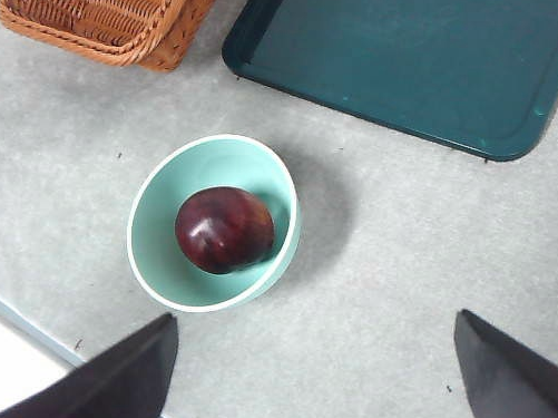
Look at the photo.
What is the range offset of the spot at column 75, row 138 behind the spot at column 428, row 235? 14.1 centimeters
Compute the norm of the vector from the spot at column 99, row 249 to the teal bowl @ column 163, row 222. 8.2 centimeters
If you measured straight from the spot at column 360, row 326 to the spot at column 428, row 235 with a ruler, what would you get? 7.5 centimeters
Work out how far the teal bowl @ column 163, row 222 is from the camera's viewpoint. 37.2 centimeters
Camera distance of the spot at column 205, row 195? 32.9 centimeters
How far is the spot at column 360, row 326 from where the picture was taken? 32.8 centimeters
